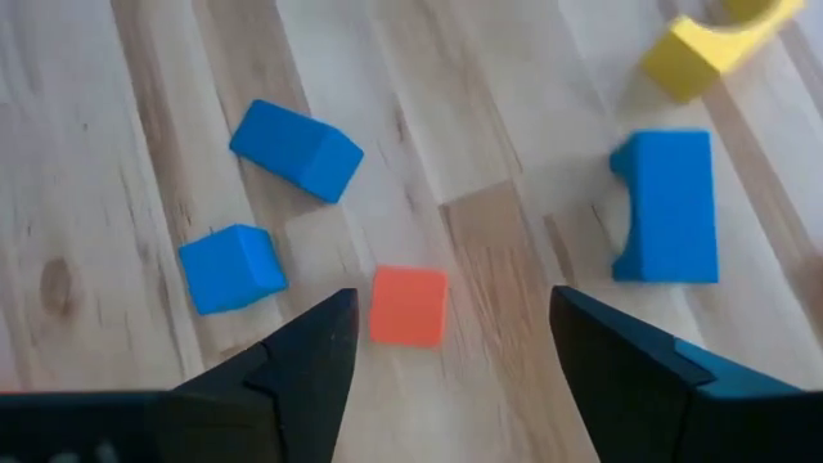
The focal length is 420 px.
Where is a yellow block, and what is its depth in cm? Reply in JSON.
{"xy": [698, 52], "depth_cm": 16.8}
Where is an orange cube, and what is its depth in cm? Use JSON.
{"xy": [409, 290], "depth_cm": 16.7}
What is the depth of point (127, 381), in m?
0.20
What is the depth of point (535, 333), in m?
0.19
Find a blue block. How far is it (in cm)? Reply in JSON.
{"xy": [292, 145], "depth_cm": 19.1}
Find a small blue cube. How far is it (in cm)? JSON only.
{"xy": [233, 270], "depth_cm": 17.5}
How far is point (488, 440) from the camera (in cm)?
19.0
